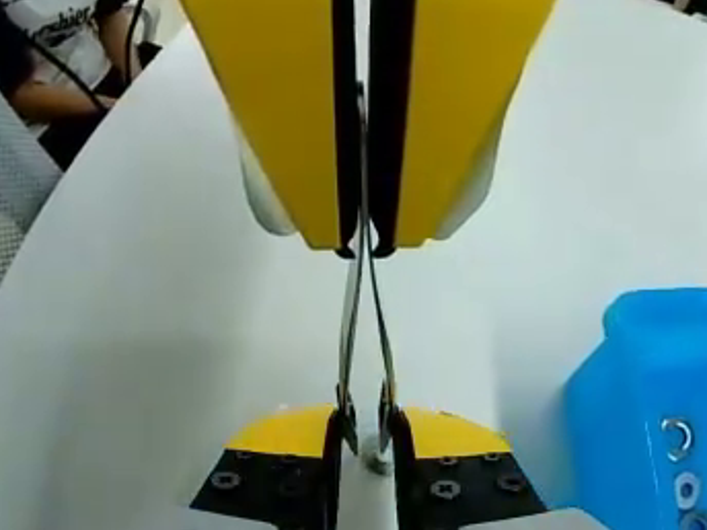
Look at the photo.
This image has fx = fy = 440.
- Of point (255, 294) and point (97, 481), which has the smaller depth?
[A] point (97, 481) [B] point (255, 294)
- A
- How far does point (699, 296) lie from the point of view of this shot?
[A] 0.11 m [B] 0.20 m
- A
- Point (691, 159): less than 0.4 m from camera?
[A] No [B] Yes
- B
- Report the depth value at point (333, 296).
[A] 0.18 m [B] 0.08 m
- A
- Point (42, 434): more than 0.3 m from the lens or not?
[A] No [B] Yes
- A
